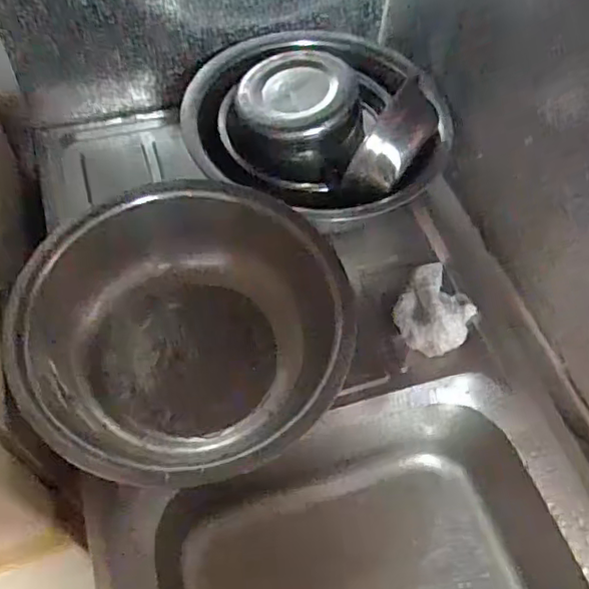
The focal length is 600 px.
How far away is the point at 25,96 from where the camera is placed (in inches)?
32.40

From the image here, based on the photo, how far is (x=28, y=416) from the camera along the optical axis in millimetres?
556

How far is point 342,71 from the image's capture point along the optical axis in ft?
2.468

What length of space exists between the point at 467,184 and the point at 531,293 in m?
0.170

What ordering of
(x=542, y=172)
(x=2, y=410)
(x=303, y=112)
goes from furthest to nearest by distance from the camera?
(x=303, y=112) → (x=542, y=172) → (x=2, y=410)

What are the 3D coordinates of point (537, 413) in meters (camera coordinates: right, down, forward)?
(0.268, 0.131, 0.660)

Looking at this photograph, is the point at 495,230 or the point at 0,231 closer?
the point at 0,231

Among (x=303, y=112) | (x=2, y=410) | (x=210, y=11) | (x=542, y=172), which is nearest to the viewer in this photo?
(x=2, y=410)

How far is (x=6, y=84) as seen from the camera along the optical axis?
80.0 cm

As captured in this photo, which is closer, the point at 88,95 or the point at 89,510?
the point at 89,510

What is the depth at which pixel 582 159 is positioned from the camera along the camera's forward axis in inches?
23.04

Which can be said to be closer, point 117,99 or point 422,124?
point 422,124

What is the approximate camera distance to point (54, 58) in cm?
80.2

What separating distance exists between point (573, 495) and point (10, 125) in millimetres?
850

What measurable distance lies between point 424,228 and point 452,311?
0.166 metres

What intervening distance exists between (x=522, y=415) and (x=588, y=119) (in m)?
0.317

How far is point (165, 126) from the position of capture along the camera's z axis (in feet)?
3.027

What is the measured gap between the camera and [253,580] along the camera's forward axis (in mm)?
725

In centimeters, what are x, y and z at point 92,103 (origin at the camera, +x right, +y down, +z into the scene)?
(-29.2, -27.6, 86.5)

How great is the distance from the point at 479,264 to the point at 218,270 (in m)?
0.352

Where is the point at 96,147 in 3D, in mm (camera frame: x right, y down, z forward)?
(-287, -213, 866)

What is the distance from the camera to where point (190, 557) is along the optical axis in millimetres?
712

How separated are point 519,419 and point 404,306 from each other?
179 millimetres
